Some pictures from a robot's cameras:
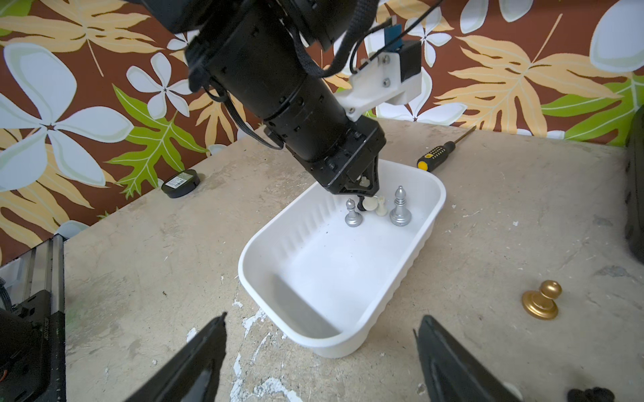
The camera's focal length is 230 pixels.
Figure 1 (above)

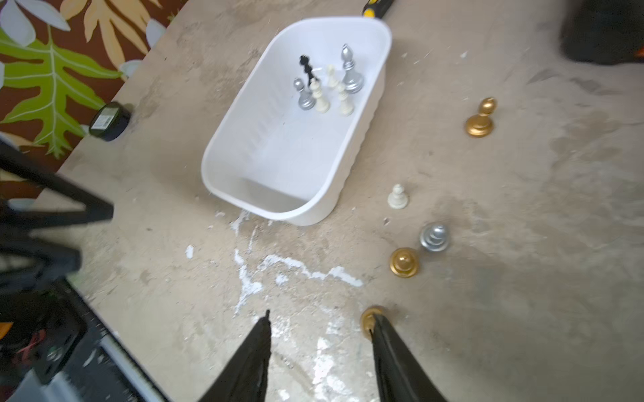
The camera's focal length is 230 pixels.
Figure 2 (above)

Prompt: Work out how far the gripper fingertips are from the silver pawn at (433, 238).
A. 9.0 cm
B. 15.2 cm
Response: B

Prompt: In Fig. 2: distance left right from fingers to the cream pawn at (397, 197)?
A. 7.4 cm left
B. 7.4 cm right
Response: B

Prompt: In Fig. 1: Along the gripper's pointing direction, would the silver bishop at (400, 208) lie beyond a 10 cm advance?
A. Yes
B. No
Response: A

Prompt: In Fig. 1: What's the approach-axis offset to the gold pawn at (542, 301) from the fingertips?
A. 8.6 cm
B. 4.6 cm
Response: A

